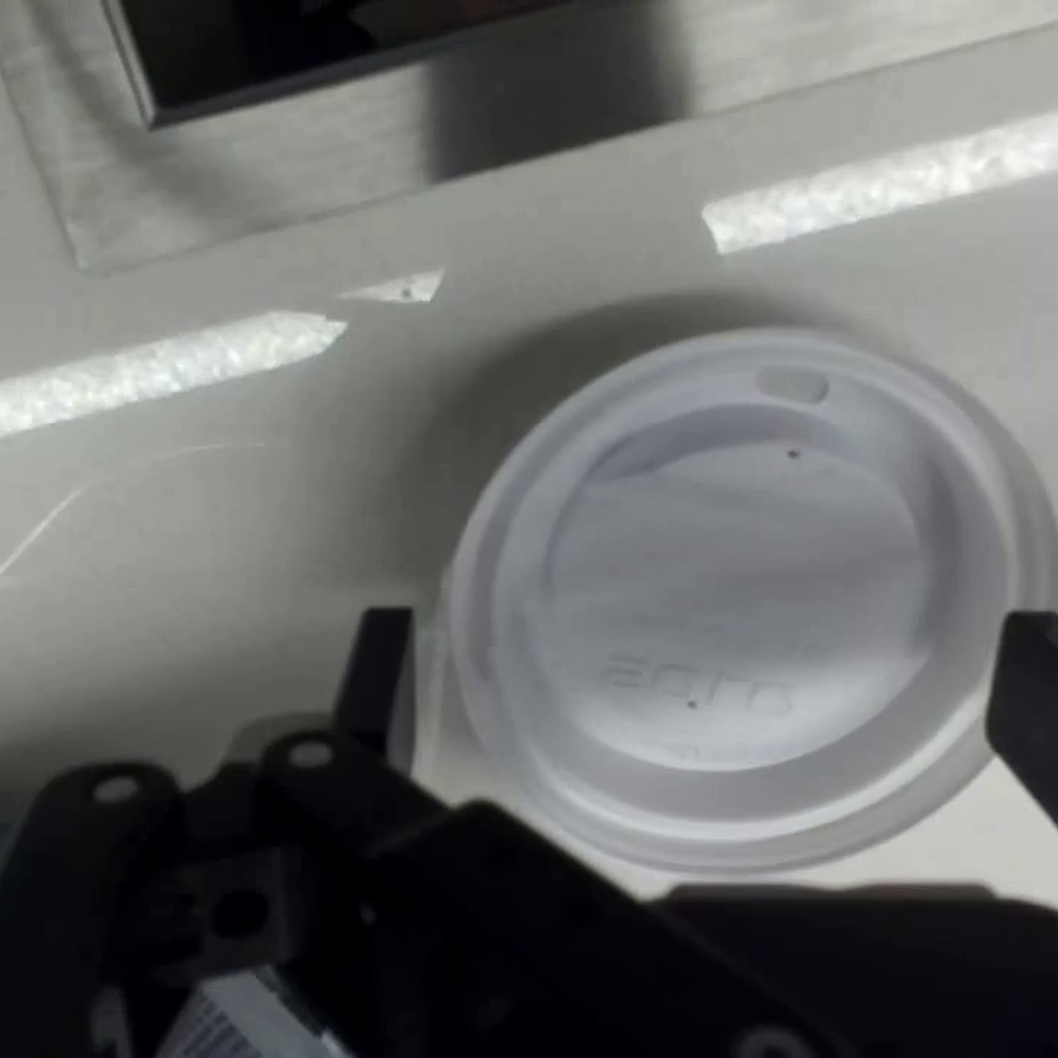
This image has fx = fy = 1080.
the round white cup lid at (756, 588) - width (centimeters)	8
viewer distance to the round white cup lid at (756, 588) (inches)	6
